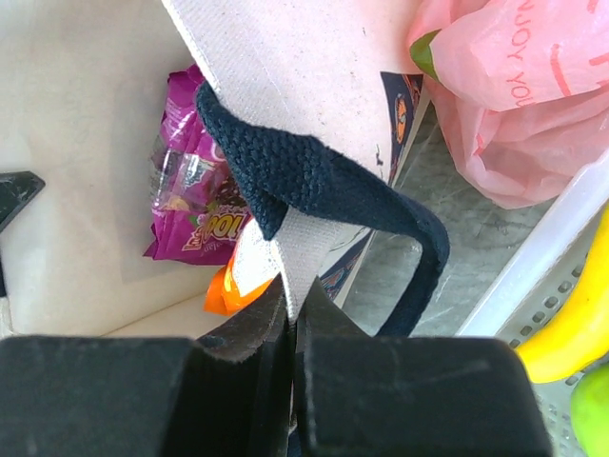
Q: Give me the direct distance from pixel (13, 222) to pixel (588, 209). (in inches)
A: 13.6 inches
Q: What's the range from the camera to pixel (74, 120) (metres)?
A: 0.254 metres
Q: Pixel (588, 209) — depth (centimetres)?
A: 18.9 centimetres
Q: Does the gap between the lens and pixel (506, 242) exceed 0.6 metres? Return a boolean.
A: false
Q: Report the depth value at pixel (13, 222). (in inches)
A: 9.7 inches
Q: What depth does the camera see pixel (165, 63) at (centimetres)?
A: 27.4 centimetres
